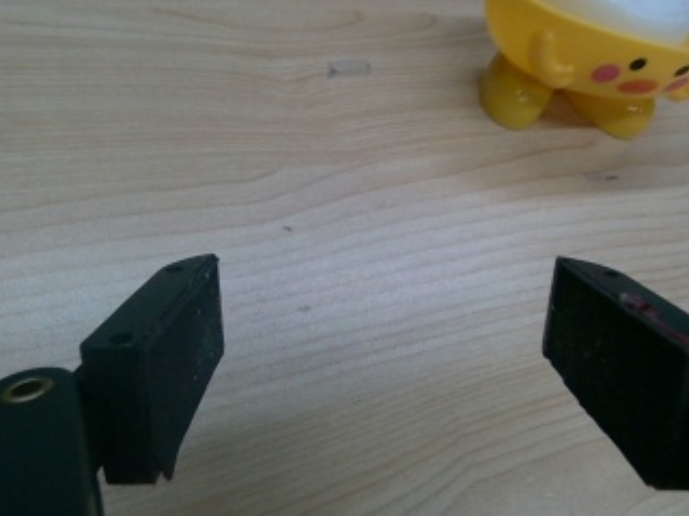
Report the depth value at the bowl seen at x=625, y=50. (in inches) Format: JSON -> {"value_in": 6.8}
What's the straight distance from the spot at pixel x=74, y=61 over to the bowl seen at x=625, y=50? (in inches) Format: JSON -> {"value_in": 8.2}
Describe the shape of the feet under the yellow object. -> The feet are rounded and stubby.
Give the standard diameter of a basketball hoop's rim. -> 18 inches (about 46 cm)
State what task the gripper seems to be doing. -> Possibly approaching the yellow bowl-like object with open jaws
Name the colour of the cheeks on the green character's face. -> Pink, but the character is yellow, not green.
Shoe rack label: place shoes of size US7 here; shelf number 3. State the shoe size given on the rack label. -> US7
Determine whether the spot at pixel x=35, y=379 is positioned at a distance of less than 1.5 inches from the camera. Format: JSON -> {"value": false}
